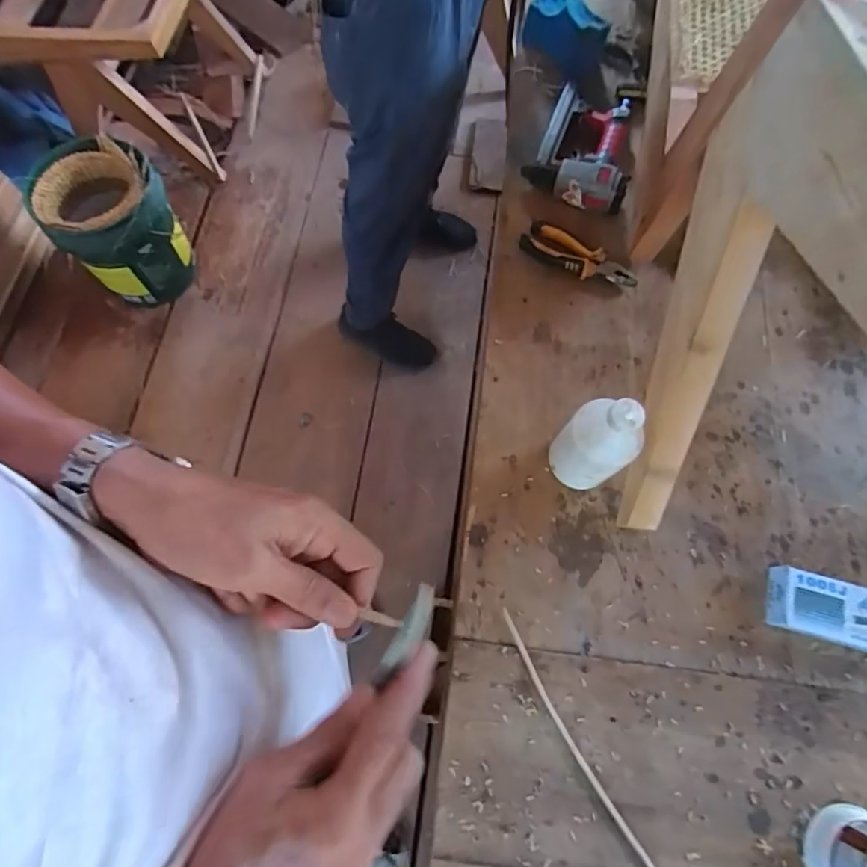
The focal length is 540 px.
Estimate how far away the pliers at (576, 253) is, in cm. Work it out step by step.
Edges: (526, 233), (636, 286)
Actual size across the line of sight ≈ 16.5 cm
Apparent size = √((636 - 526)² + (286 - 233)²) = 122 px
Depth = focal length × actual size / apparent size = 540 × 16.5 / 122 = 73.0 cm
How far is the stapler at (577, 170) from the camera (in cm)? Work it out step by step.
Edges: (627, 98), (597, 213)
Actual size across the line of sight ≈ 17.2 cm
Apparent size = √((627 - 597)² + (213 - 98)²) = 119 px
Depth = focal length × actual size / apparent size = 540 × 17.2 / 119 = 78.1 cm
